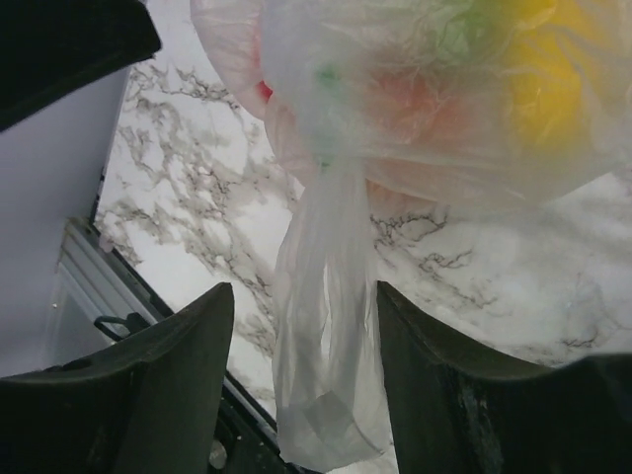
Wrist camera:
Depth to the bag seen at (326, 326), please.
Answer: around 158 mm
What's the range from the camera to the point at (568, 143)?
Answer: around 197 mm
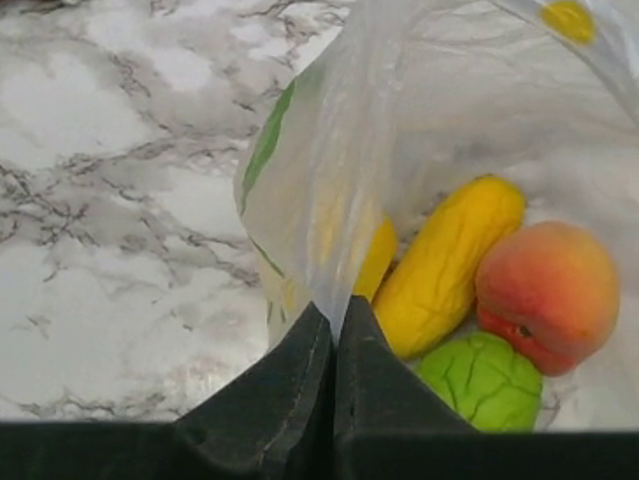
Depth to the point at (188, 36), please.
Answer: around 469 mm
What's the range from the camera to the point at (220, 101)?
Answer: around 455 mm
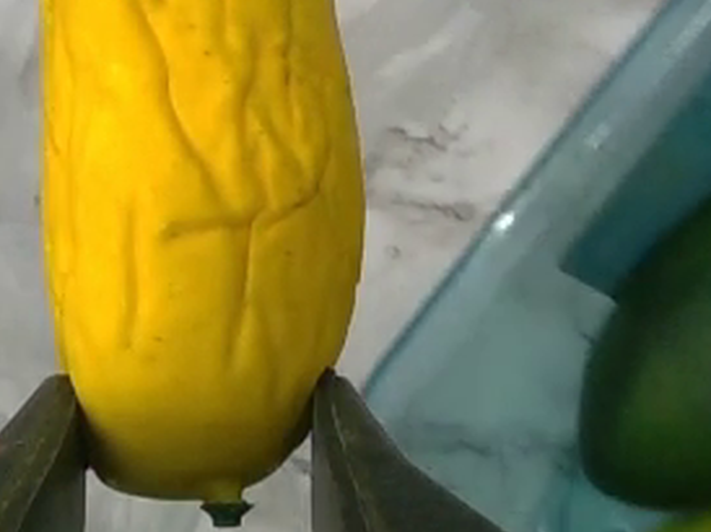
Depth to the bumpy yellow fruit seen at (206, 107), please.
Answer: around 129 mm
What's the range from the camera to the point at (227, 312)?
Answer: around 124 mm
